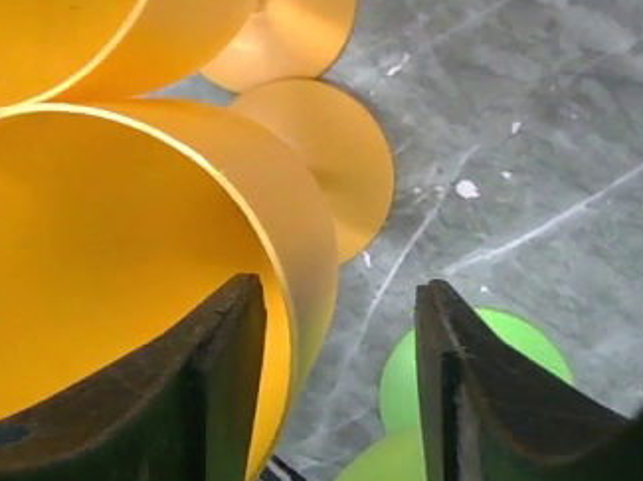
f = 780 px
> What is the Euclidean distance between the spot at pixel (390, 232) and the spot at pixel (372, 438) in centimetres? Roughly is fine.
That's roughly 8 centimetres.
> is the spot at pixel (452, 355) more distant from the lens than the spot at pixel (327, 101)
no
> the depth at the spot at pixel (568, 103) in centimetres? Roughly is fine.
Roughly 27 centimetres.
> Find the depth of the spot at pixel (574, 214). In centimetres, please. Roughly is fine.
It's about 28 centimetres away.
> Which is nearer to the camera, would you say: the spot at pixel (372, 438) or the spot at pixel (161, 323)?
It's the spot at pixel (161, 323).
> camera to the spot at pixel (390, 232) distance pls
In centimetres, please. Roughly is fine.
Around 29 centimetres.
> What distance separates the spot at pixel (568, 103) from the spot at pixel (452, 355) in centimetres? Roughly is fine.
~20 centimetres
